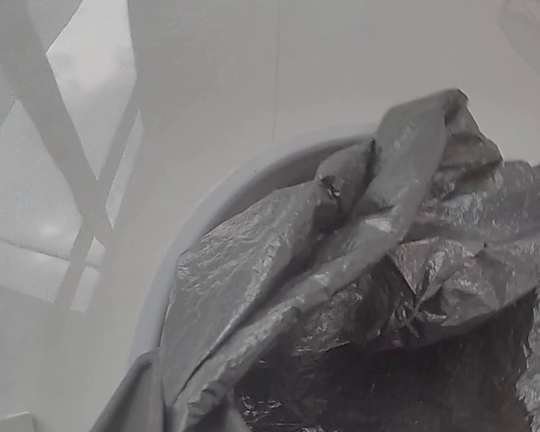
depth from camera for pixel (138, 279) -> 35.3cm
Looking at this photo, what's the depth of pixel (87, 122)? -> 41.5cm
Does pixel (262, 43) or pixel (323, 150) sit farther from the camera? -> pixel (262, 43)
